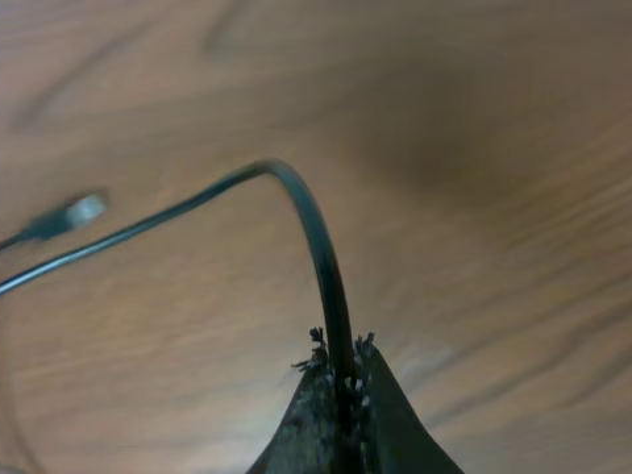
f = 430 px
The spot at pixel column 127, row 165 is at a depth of 0.274 m.
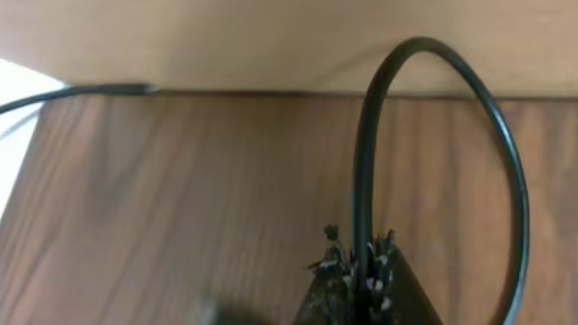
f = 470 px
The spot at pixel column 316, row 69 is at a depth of 0.198 m.
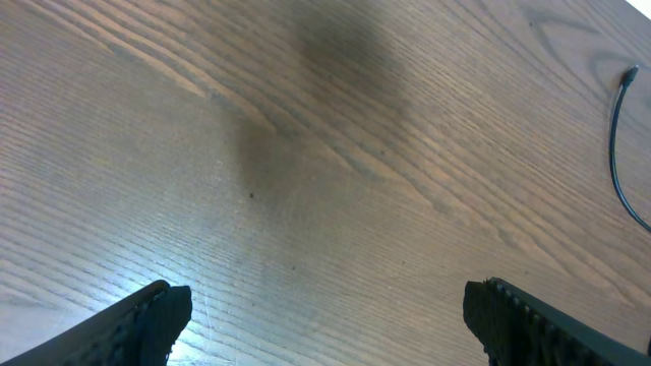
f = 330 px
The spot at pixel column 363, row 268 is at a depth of 0.290 m.
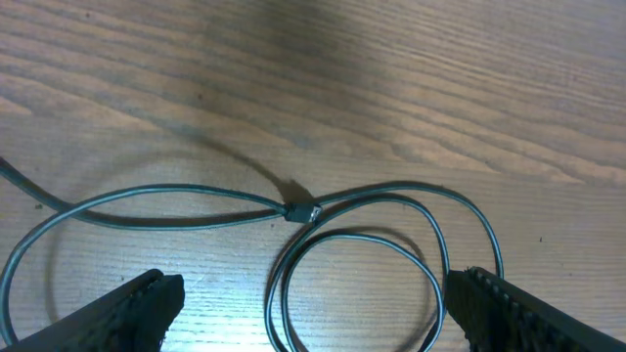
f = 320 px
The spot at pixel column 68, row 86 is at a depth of 0.195 m.
